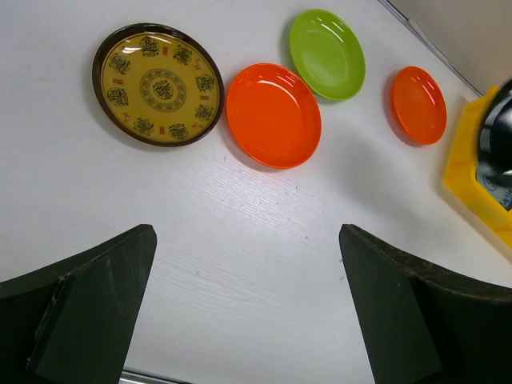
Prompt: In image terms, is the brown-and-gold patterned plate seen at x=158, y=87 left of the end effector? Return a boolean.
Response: true

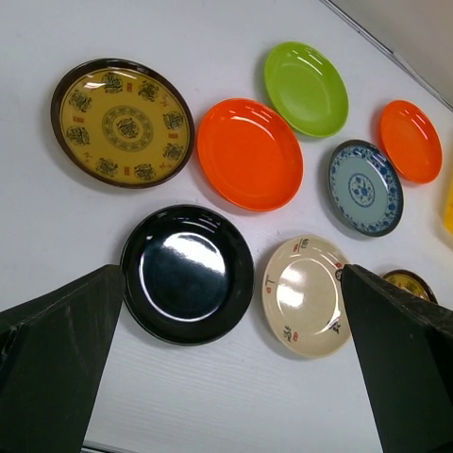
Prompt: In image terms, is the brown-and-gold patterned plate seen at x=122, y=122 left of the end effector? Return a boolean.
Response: true

